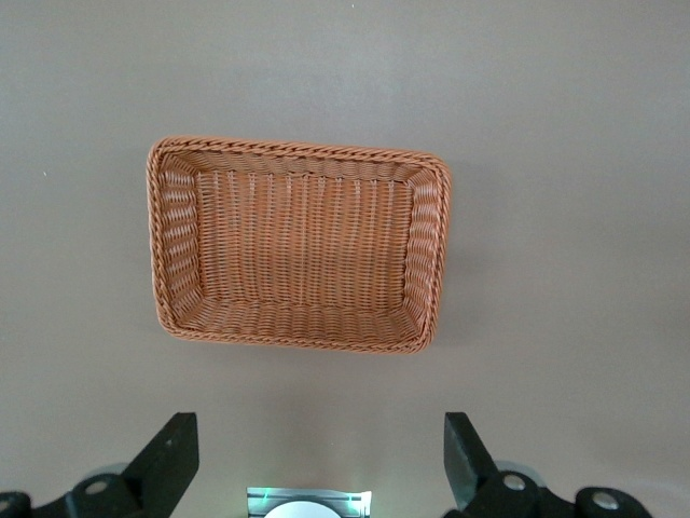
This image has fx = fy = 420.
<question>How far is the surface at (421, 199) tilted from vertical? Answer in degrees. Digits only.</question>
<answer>22</answer>
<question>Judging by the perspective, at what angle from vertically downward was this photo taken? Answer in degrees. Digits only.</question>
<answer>14</answer>
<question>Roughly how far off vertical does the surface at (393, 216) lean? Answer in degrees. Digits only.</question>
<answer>90</answer>
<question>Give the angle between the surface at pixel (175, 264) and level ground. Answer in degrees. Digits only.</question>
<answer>70</answer>
